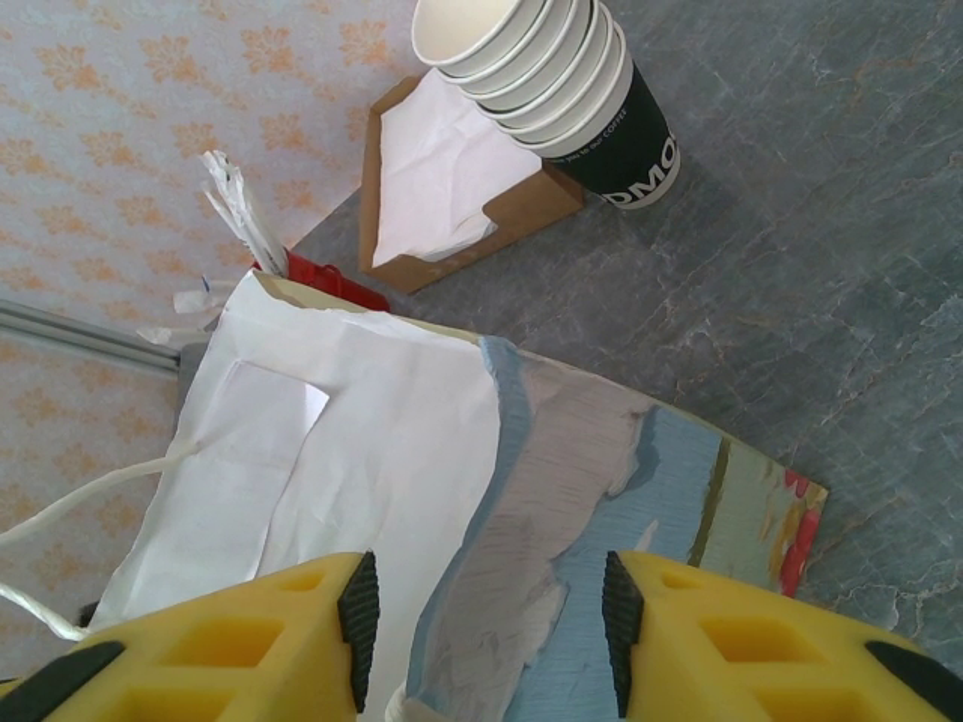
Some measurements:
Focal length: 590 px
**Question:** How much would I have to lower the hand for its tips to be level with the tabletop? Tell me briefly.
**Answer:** I'd estimate 10.5 in.

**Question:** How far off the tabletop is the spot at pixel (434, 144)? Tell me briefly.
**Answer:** It's 1.7 in up.

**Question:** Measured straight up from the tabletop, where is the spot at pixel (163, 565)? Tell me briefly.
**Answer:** Its height is 10.1 in.

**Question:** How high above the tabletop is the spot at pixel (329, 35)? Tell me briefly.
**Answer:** It's 5.0 in up.

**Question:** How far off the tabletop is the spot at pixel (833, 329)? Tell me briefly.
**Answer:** Its height is 0.0 in.

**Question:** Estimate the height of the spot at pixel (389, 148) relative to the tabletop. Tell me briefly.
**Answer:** It's 1.7 in up.

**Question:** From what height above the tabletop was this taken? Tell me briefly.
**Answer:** The camera is at 13.5 in.

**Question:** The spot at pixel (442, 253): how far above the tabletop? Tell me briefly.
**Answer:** Its height is 1.4 in.

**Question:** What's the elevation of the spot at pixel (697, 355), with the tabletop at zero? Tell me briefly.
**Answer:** Its height is 0.0 in.

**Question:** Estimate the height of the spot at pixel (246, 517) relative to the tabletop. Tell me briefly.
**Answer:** It's 9.7 in up.

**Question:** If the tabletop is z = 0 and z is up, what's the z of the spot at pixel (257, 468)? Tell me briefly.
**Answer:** It's 9.8 in up.

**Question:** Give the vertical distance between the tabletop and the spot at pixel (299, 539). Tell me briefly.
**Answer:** Its height is 9.4 in.

